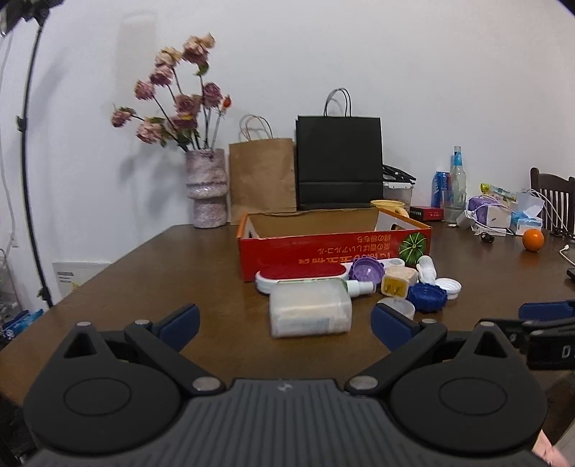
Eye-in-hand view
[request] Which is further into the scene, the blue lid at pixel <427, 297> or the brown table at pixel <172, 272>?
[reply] The brown table.
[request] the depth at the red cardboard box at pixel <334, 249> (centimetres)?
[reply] Around 41.1 cm.
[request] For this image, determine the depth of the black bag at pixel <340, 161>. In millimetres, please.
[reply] Around 753 mm.
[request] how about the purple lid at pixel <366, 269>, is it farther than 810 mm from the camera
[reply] No.
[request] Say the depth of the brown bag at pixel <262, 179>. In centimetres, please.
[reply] Around 81.1 cm.
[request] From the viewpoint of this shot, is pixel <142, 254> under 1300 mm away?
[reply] Yes.
